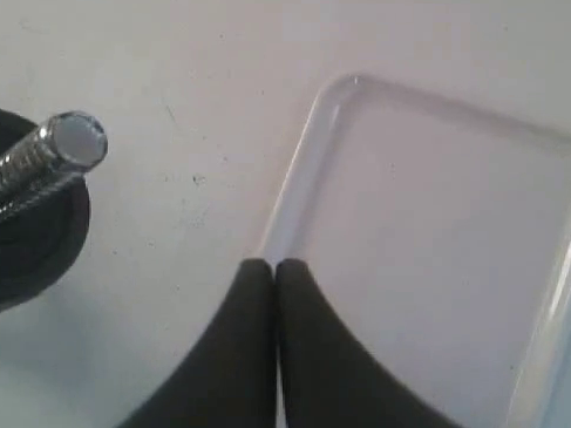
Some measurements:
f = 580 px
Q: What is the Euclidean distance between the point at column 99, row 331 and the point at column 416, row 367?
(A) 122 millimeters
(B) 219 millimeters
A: B
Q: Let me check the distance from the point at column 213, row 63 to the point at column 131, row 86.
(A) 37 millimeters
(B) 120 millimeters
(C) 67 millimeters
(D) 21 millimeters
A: C
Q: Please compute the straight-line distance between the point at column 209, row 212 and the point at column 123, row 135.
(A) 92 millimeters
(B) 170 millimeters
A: A
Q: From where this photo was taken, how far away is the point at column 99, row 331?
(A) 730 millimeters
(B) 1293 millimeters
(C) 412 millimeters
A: C
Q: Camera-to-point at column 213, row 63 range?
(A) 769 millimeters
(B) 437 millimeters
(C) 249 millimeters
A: B
